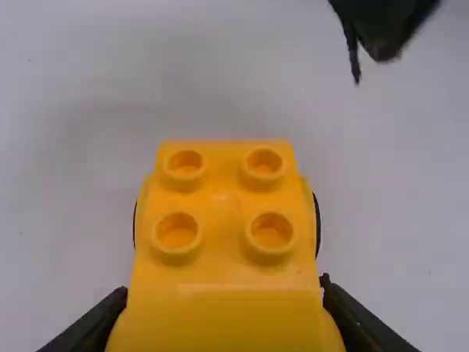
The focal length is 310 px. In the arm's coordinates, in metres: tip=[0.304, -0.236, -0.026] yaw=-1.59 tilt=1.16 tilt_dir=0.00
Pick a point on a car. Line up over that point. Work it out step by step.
Car: pixel (222, 259)
Spot straight below the gripper: (226, 302)
Gap right in the image ~ 0.001 m
Gap up in the image ~ -0.010 m, after correcting for the viewing angle (in raw pixels, the point is above the landing spot)
Image right, in the arm's axes = (cos(yaw), sin(yaw)) = (cos(-1.59), sin(-1.59)) = (-0.019, -1.000)
Image up, in the arm's axes = (-sin(yaw), cos(yaw)) = (1.000, -0.019)
Move = gap right * image right + gap up * image up = 0.001 * (-0.019, -1.000) + (-0.010) * (1.000, -0.019) = (-0.010, -0.001) m
Goal = tip + move = (0.304, -0.236) + (-0.010, -0.001) = (0.294, -0.237) m
Distance to move = sqrt((-0.010)**2 + (-0.001)**2) = 0.010 m
Lined up to begin with (within 0.02 m)? 0.010 < 0.02, so yes
